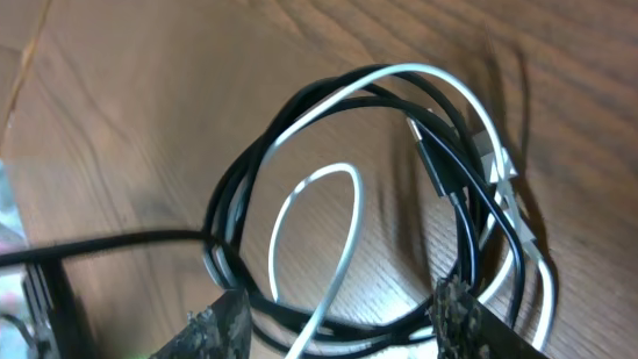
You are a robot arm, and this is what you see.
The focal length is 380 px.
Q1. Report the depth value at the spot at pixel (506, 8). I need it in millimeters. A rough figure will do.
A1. 185 mm

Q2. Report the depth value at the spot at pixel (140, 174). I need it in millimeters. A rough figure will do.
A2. 389 mm

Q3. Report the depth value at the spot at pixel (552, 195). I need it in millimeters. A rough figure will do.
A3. 161 mm

